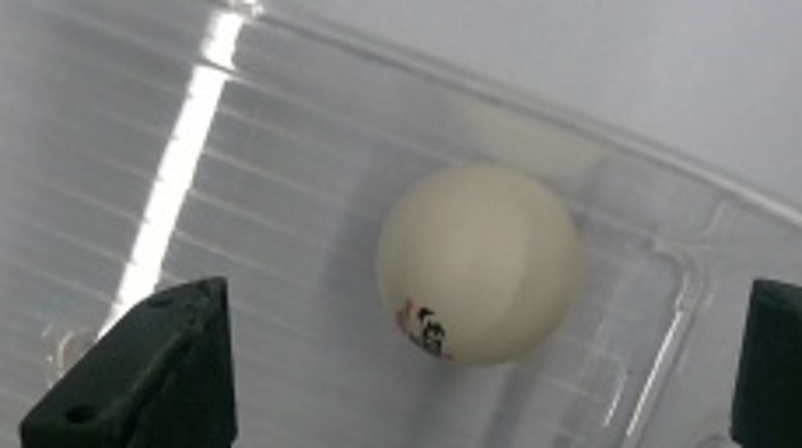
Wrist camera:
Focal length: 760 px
Input: Determine the physical width of the white ping-pong ball at [478, 264]. Answer in a sentence.
Output: A grasp on the white ping-pong ball at [478, 264] requires a jaw opening of about 39 millimeters.
Input: How far is the white ping-pong ball at [478, 264] from me, looking through this camera? Answer in a sentence.
Output: The white ping-pong ball at [478, 264] lies at roughly 137 millimeters from the camera.
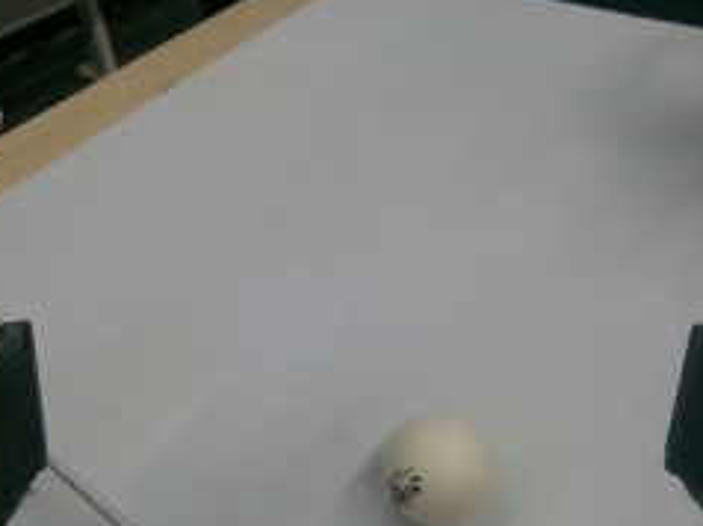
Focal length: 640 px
Input: Determine the physical width of the ball at [435, 474]. Answer in a sentence.
Output: A grasp on the ball at [435, 474] requires a jaw opening of about 40 millimeters.
Input: How far is the ball at [435, 474] from me, looking through this camera? Answer in a sentence.
Output: The ball at [435, 474] lies at roughly 221 millimeters from the camera.
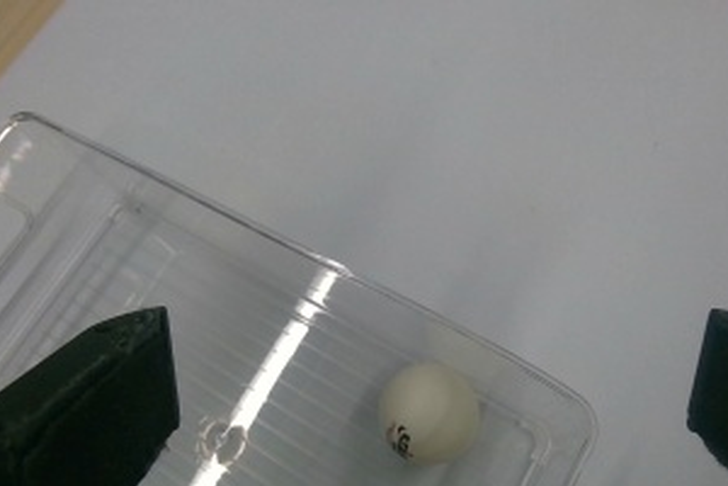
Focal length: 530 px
Input: How far is the ball at [428, 409] from me, looking through this camera? Answer in a sentence.
Output: The ball at [428, 409] lies at roughly 198 millimeters from the camera.
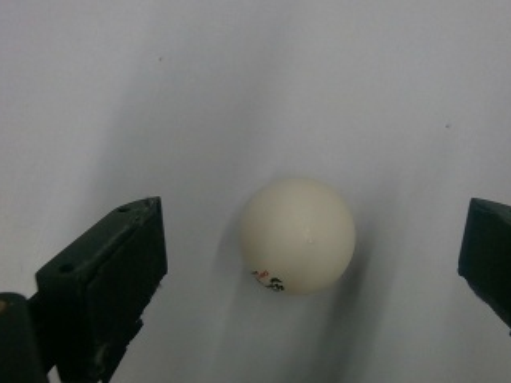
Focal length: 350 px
Input: How far is the white ball at [299, 235] from me, looking through this camera? Answer in a sentence.
Output: The white ball at [299, 235] lies at roughly 106 millimeters from the camera.
